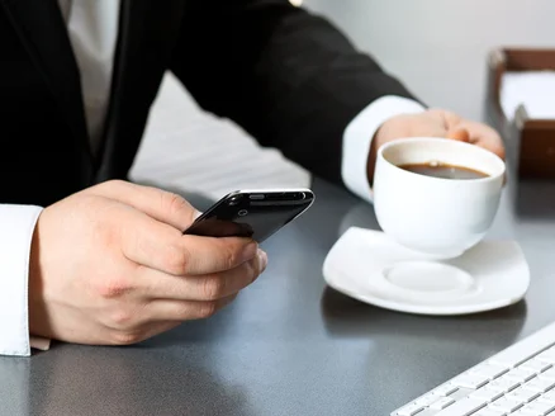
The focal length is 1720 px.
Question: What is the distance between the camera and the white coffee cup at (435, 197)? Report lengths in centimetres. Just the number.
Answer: 111.6

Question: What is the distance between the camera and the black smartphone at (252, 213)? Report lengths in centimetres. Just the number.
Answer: 98.6

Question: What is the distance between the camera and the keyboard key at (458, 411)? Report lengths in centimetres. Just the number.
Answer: 96.6

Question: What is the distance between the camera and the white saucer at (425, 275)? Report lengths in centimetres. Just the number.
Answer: 116.2

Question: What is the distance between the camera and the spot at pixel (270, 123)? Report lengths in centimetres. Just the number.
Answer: 147.5

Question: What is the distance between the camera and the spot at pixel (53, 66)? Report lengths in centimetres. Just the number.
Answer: 129.4

